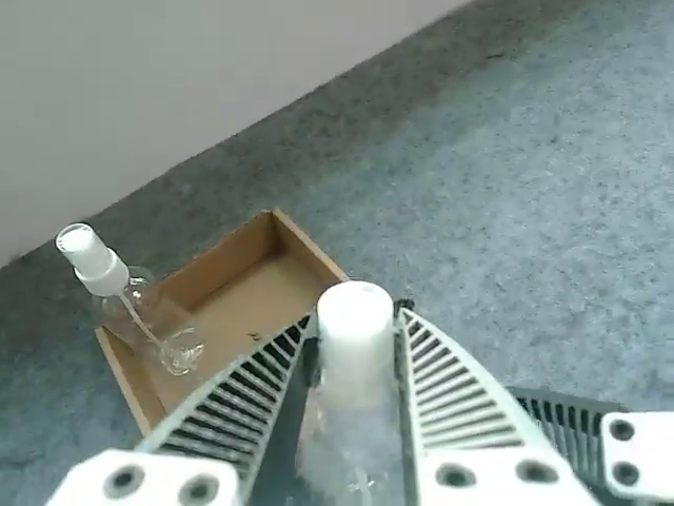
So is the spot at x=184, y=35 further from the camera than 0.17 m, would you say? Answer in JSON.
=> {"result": true}
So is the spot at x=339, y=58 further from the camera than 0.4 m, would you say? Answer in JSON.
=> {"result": true}
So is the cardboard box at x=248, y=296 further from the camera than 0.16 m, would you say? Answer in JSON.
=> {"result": true}
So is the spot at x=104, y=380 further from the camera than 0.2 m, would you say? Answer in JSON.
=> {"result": true}
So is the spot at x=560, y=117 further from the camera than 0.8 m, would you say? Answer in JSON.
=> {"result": false}
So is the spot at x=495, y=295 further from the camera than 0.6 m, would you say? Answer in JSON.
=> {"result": false}
